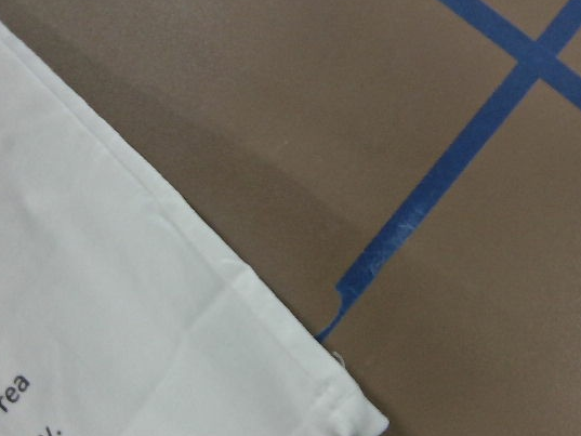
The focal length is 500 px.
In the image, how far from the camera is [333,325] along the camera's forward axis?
19.6 centimetres

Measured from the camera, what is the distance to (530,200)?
189mm

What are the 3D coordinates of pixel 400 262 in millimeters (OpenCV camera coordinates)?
(43, 17, 194)

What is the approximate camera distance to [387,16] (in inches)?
7.70

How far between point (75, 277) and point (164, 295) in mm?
39

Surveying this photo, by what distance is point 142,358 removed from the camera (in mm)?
198

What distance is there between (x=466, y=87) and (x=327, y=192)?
0.07 meters

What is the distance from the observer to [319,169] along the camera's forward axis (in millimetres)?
197

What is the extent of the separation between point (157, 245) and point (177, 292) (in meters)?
0.02

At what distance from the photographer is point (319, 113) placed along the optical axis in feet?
0.65

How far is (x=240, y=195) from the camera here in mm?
200

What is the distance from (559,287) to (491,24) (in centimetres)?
10.5

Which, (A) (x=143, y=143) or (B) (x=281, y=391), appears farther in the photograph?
(A) (x=143, y=143)

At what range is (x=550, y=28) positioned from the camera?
0.19 m

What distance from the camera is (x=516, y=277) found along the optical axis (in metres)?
0.19

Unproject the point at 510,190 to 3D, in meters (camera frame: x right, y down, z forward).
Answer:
(0.084, -0.010, 0.190)

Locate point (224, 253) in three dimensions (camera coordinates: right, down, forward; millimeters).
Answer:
(-26, 14, 197)

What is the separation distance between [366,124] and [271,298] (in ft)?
0.25

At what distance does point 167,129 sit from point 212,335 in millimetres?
84
